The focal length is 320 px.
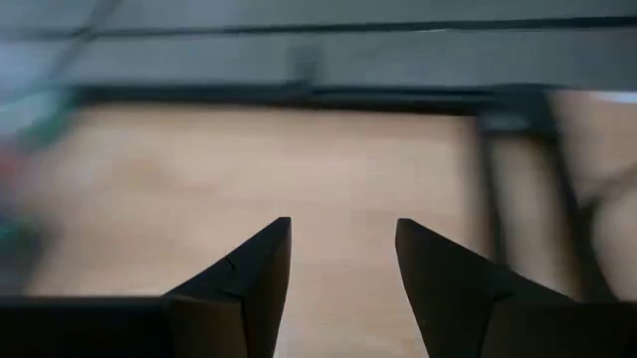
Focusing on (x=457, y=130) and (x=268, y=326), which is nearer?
(x=268, y=326)

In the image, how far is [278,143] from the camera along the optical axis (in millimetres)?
311

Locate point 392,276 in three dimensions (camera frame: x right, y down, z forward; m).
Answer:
(0.056, 0.072, 0.239)

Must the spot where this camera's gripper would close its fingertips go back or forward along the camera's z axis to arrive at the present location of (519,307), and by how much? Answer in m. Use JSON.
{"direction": "back", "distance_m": 0.056}

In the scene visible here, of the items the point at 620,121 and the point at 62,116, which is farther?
the point at 62,116

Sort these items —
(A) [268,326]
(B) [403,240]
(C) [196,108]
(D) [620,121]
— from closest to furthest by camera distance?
1. (A) [268,326]
2. (B) [403,240]
3. (D) [620,121]
4. (C) [196,108]

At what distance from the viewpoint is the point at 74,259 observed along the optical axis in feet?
0.907

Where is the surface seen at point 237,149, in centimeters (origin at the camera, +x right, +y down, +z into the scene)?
(-7.7, -2.9, 31.3)

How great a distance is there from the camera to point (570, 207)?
23.9 cm

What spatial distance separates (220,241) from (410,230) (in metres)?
0.209

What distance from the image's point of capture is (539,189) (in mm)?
253

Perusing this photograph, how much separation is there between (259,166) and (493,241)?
0.670 feet

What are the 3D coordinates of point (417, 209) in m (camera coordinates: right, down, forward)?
(0.082, 0.024, 0.263)

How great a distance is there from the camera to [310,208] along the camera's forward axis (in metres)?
0.274

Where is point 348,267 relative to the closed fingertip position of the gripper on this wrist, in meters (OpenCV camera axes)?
(0.014, 0.048, 0.138)

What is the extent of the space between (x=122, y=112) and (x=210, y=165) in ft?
0.456

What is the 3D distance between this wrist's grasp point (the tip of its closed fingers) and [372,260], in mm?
148

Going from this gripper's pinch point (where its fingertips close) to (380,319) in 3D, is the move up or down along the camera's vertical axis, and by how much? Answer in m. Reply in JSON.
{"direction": "down", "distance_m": 0.080}

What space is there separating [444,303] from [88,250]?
0.309 meters

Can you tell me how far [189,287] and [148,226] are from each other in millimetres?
255

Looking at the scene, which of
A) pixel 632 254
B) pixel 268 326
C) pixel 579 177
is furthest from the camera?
pixel 579 177

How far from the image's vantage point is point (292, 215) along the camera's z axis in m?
0.273

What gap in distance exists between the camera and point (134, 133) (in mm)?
340

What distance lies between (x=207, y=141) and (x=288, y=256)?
0.829ft

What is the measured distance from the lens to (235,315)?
55 millimetres

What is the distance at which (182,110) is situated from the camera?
347 millimetres

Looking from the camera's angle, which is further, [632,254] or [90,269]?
[90,269]
